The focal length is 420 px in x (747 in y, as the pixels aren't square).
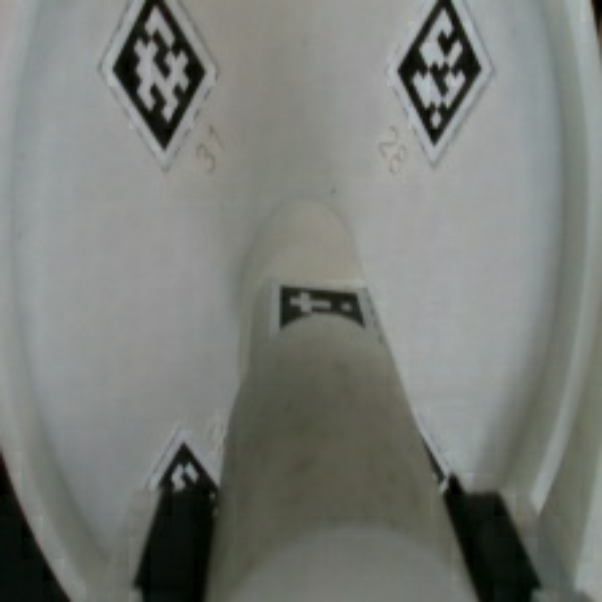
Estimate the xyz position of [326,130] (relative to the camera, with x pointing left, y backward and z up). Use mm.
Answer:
(-7, -140, 31)

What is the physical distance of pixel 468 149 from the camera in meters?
0.146

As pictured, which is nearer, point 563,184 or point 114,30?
point 114,30

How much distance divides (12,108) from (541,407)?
18.9 centimetres

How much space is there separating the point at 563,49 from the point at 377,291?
0.238 feet

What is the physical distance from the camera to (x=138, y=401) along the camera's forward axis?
154mm

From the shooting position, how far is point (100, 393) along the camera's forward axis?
15.2cm

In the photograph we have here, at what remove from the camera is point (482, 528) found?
0.082 m

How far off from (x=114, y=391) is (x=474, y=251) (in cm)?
13.2

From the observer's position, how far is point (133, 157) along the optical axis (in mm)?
136

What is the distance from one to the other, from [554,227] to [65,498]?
18.5 cm

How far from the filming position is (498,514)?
0.277ft

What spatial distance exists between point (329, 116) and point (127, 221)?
69mm

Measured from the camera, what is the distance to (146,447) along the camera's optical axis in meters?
0.158

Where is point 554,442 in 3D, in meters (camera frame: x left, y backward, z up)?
(-0.094, -0.161, -0.031)

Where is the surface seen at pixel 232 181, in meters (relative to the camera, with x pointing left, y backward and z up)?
(0.024, -0.141, 0.021)

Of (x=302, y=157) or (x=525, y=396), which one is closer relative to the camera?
(x=302, y=157)

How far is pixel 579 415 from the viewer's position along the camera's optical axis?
15.9cm

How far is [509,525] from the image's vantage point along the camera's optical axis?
83mm

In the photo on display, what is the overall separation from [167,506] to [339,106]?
88 mm

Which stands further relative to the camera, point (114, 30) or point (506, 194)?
point (506, 194)
